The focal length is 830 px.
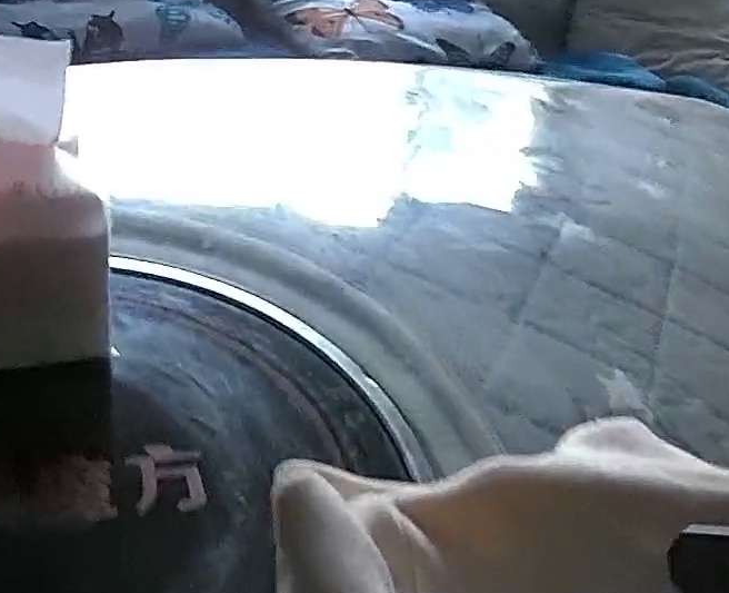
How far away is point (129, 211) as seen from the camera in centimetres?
32.6

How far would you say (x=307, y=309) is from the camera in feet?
0.944

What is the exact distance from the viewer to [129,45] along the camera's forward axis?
1.450m

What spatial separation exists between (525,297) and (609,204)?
128mm

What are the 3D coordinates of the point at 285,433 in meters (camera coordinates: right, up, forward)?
(-0.023, -0.040, 0.237)

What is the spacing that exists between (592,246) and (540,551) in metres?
0.211

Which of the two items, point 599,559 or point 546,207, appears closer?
point 599,559

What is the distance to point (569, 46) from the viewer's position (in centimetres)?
209.2

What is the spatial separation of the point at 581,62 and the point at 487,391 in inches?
72.78

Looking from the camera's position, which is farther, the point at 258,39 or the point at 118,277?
the point at 258,39

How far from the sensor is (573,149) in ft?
1.559

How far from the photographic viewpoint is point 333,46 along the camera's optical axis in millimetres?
1561

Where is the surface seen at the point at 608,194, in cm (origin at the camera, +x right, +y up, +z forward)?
(13.1, 5.9, 43.2)

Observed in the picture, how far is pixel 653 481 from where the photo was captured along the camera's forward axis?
202 millimetres

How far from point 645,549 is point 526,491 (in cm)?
3.4

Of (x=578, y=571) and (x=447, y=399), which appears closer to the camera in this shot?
(x=578, y=571)

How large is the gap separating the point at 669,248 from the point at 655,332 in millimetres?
86

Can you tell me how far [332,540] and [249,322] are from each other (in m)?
0.128

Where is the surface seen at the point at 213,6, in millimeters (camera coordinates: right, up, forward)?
(-292, 633, 1684)

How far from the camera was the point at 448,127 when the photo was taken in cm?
46.2

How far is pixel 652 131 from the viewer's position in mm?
546

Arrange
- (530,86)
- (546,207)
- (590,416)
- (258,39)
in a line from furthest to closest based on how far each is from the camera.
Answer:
(258,39) → (530,86) → (546,207) → (590,416)

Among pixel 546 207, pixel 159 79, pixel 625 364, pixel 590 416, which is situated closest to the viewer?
pixel 590 416
